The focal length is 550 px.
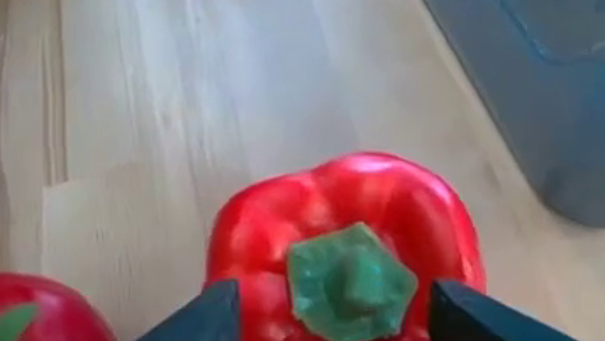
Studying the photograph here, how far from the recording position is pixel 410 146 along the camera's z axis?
21.8 centimetres

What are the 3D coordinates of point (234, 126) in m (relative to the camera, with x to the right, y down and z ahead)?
(-0.029, -0.018, 0.234)

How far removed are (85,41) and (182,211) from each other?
114 mm

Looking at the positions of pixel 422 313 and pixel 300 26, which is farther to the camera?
pixel 300 26

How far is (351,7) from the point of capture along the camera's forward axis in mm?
260

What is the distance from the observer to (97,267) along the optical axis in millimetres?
208

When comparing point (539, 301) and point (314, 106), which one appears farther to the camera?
point (314, 106)

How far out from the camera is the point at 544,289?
0.601 ft

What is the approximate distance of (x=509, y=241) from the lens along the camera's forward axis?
0.193 metres

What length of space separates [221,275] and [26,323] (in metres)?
0.061

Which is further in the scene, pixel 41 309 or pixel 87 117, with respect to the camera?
pixel 87 117

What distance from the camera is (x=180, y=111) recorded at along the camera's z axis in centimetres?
24.2

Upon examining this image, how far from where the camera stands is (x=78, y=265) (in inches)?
8.25

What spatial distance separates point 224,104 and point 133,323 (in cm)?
10.0

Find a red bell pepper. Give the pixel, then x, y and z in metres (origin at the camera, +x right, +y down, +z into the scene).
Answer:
(346, 309), at (0.009, 0.028, 0.111)

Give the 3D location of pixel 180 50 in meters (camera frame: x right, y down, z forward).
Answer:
(-0.057, -0.056, 0.261)

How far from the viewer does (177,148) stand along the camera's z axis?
0.232 metres

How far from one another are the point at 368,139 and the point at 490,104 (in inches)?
1.90
